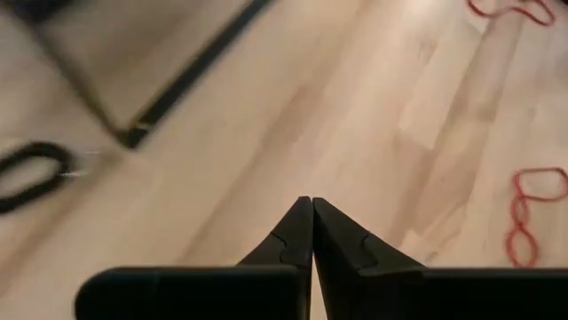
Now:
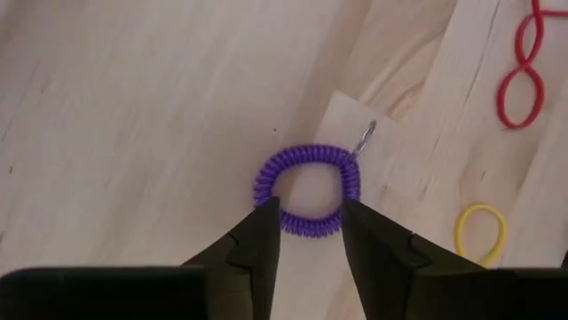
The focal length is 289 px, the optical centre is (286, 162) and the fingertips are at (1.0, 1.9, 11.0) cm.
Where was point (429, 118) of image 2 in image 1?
[466, 254]
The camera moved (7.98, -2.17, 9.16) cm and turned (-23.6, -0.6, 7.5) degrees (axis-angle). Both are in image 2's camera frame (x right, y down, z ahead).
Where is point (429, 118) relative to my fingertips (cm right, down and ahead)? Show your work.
In image 1: (466, 254)
Lens distortion: small
With the camera's turn undone = (466, 254) rotated by (23.6, 0.6, -7.5) degrees = (468, 109)
Shift in x = 468 - 429 = 39 px
Pixels from centre = 468 - 286 = 182 px
Depth = (focal length * move right - pixels from centre * move ahead) / shift = (289 * 7.98 - 182 * 9.16) / 39 = (2306.22 - 1667.12) / 39 = 639.1 / 39 = 16.4 cm
Right of the camera = (x - centre x) * depth / focal length = (429 - 286) * 16.4 / 289 = 8.1 cm
Down from the camera = (y - centre y) * depth / focal length = (118 - 162) * 16.4 / 289 = -2.5 cm
Offset = (right, down, depth) - fingertips = (8.1, -2.5, 16.4) - (1.0, 1.9, 11.0) = (7.1, -4.4, 5.4) cm
Between the fingers? no
